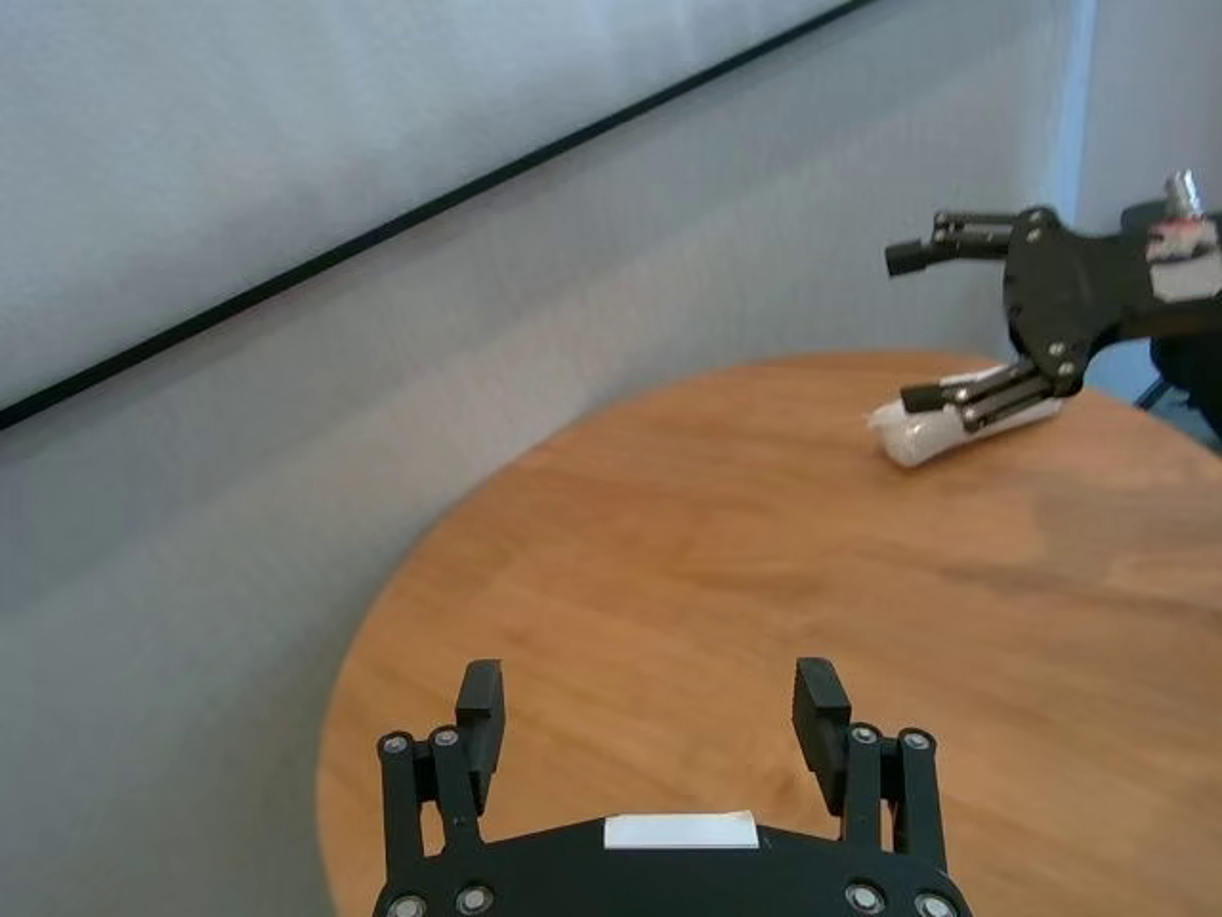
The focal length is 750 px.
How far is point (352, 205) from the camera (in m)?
0.557
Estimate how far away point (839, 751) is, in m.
0.143
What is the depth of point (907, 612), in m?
0.433
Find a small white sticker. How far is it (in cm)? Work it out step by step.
Pixel: (701, 826)
Opposite edges: (606, 832), (754, 829)
Size in pixels = √((754 - 606)² + (832 - 829)²) = 148 px
Real size ≈ 2.2 cm
Distance from the camera = focal length · real size / size in pixels = 750 · 2.2 / 148 = 11.1 cm
